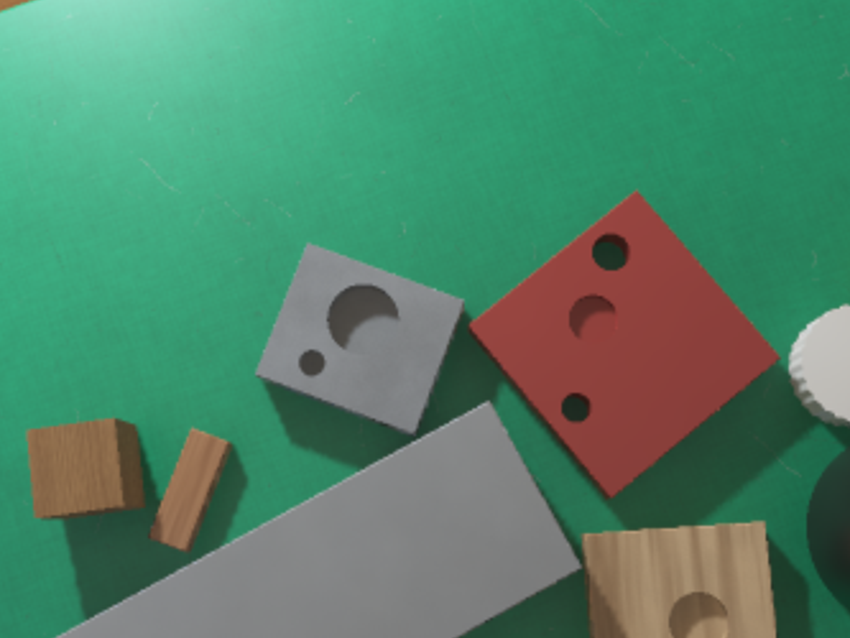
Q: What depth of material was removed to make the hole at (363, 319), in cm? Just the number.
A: 1
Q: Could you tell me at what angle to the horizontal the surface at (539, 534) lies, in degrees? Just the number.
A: 0
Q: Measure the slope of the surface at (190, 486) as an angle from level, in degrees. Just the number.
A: 0
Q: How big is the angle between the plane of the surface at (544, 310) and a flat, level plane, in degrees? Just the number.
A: 0
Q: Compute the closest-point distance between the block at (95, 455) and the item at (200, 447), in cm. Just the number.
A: 1
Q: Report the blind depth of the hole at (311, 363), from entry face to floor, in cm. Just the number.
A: 1
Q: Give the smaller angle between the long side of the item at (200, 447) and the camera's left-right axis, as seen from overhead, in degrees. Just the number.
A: 70
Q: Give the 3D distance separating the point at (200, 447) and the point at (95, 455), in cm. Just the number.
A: 5
